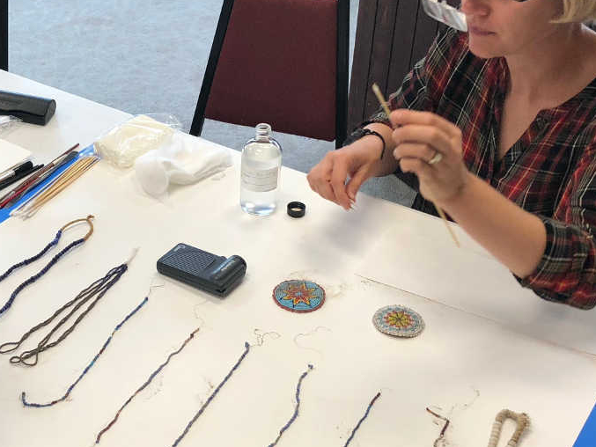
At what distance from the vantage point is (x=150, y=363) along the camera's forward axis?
1202 millimetres

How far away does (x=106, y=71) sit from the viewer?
3.66 meters

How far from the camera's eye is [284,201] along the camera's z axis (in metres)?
1.58

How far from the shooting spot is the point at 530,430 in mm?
1160

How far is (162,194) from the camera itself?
61.9 inches

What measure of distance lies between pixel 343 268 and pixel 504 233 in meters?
0.28

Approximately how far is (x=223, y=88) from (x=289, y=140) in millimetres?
1135

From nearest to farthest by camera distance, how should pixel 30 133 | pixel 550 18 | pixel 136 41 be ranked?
pixel 550 18, pixel 30 133, pixel 136 41

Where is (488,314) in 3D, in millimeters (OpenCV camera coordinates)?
(285, 138, 1350)

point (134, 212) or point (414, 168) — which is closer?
point (414, 168)

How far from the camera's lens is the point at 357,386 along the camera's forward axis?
1199 millimetres

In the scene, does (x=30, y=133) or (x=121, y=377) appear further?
(x=30, y=133)

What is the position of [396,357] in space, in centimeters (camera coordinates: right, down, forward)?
(14, 19, 126)

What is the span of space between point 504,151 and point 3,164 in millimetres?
926

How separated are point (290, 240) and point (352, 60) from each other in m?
1.99

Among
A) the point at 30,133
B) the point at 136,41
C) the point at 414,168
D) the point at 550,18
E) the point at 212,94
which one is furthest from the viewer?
the point at 136,41

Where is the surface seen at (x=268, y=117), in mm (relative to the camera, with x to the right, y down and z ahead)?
(-77, -275, 2228)

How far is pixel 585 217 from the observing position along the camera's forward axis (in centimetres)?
133

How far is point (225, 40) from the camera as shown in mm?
2167

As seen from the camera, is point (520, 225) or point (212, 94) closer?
point (520, 225)

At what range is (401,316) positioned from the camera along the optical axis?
133 centimetres

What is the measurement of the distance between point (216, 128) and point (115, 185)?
181cm

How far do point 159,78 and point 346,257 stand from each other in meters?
2.38
